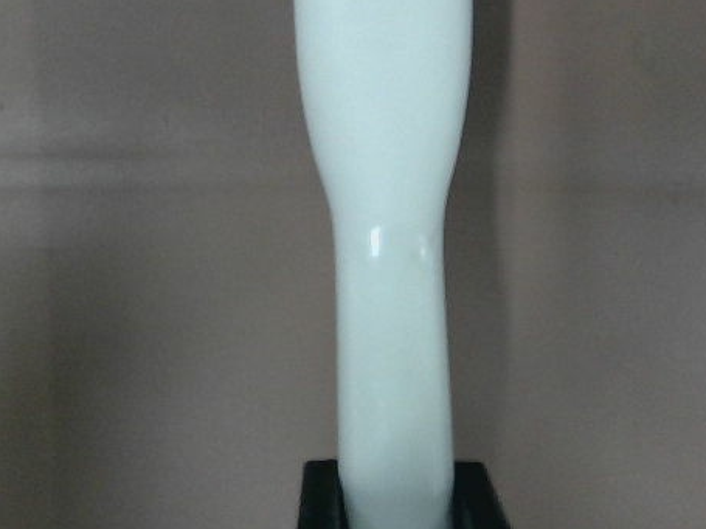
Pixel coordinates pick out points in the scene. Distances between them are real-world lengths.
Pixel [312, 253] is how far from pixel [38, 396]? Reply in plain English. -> I get 9.9 cm.
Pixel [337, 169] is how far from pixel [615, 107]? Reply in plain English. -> I get 11.4 cm.
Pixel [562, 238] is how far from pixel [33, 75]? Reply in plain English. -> I get 17.4 cm.
